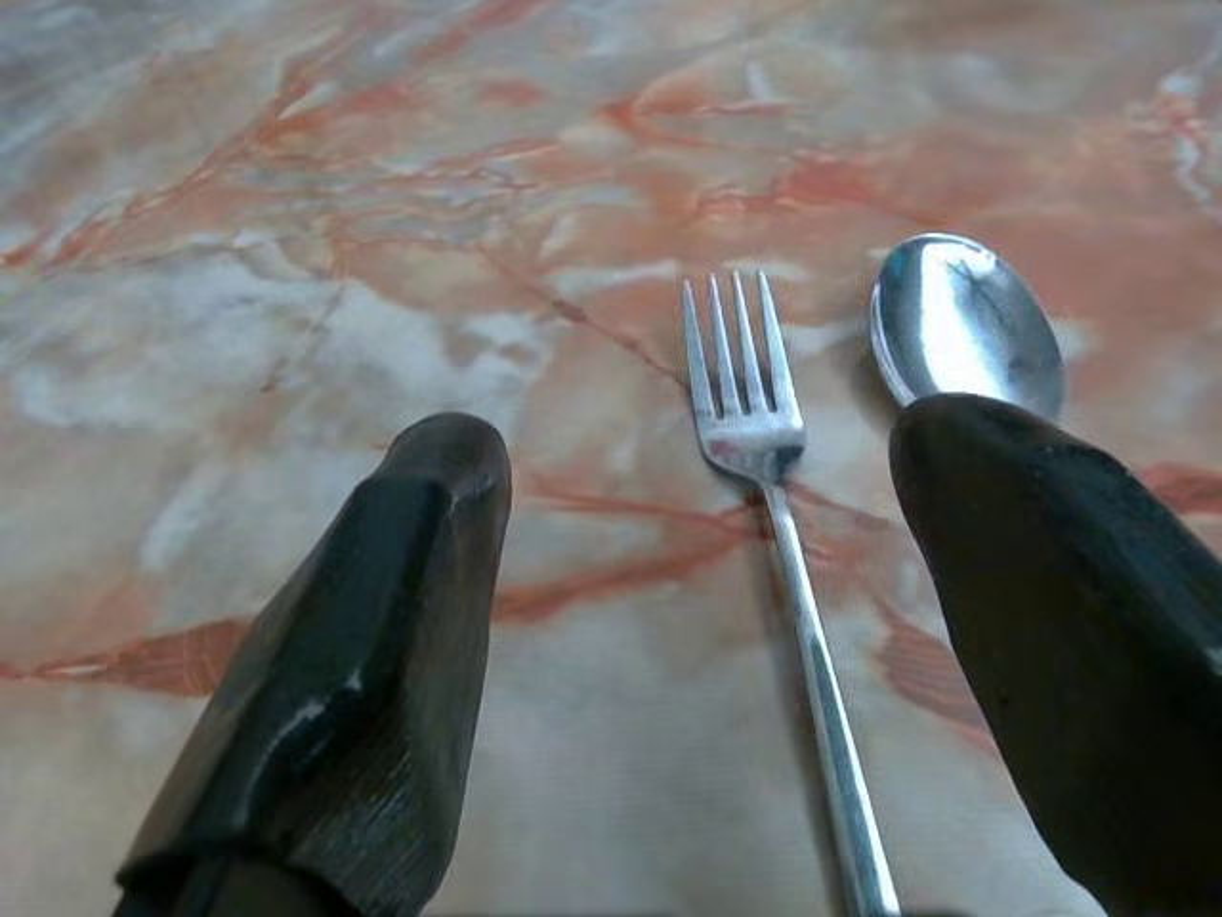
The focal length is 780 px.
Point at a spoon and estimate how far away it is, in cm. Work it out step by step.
Pixel: (957, 319)
Endpoints: (872, 314), (1052, 333)
Span in the image = √((1052 - 872)² + (333 - 314)²) = 181 px
Physical span ≈ 3.8 cm
Distance from the camera = focal length × physical span / span in the image = 780 × 3.8 / 181 = 16.4 cm
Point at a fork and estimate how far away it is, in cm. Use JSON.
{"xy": [753, 440], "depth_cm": 17.3}
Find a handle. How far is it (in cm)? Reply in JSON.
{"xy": [854, 830], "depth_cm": 12.3}
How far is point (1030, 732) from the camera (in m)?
0.07
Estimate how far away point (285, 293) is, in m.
0.23
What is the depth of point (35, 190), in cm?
28.8
